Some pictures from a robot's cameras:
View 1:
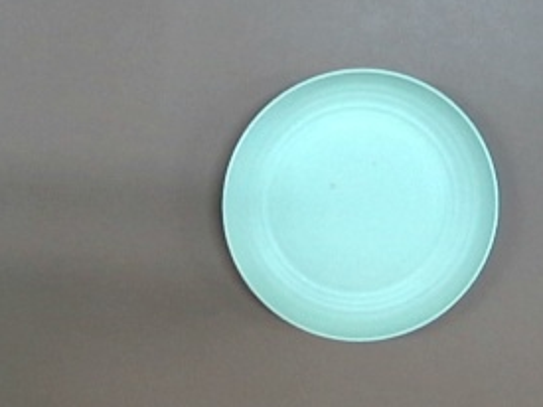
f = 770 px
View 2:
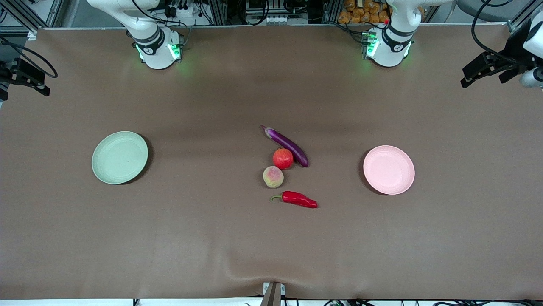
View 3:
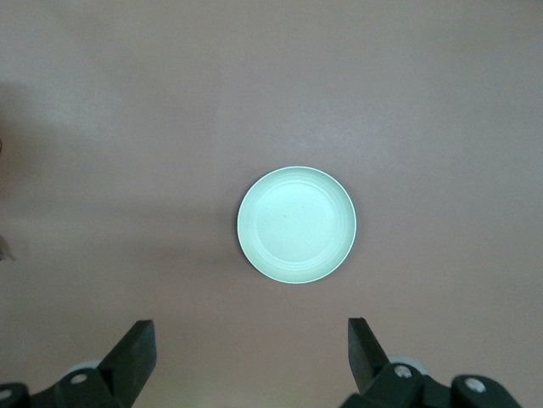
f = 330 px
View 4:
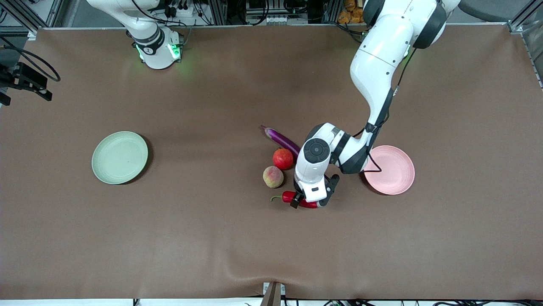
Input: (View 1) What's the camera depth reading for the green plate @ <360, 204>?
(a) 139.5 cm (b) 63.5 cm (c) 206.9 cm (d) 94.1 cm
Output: b
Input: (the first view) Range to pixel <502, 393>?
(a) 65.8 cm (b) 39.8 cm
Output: a
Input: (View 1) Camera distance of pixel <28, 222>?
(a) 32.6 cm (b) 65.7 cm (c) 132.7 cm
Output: b
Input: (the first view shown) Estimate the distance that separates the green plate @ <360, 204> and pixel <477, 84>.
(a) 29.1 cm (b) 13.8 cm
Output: b
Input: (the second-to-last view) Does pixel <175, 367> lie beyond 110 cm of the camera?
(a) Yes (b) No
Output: b
